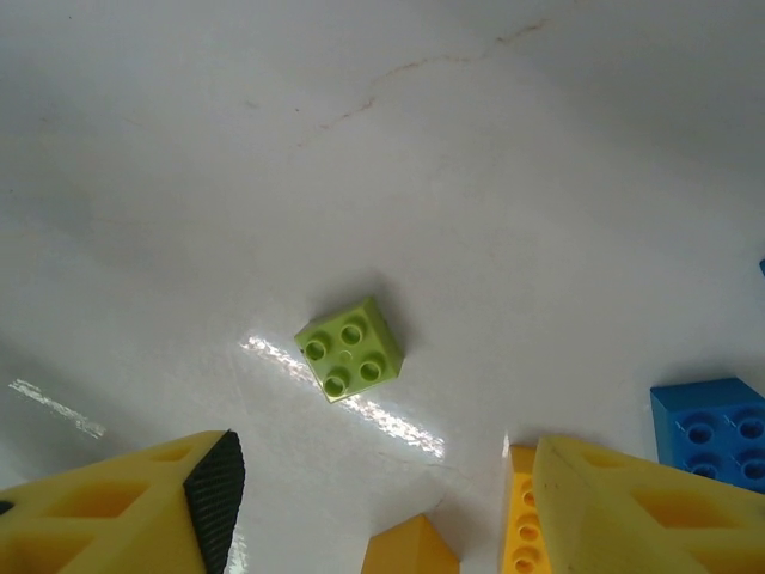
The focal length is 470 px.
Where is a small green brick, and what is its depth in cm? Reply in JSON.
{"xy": [349, 347], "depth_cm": 18.3}
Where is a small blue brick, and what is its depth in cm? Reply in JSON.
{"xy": [710, 421], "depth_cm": 16.4}
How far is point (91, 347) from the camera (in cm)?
22.7
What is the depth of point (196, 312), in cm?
21.2
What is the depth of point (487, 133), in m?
0.173
